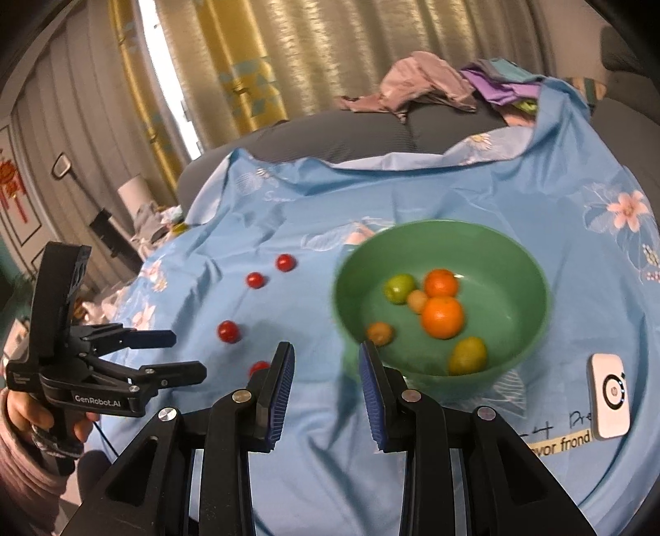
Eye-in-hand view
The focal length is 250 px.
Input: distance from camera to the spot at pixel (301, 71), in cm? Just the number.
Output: 76.9
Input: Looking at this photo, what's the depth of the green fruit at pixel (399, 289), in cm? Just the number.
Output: 27.9
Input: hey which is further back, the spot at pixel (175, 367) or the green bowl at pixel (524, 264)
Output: green bowl at pixel (524, 264)
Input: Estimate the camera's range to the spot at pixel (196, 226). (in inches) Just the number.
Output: 29.3
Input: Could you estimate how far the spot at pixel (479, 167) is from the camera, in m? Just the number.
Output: 0.475
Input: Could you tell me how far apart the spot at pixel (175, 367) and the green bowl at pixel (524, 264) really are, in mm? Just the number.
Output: 315
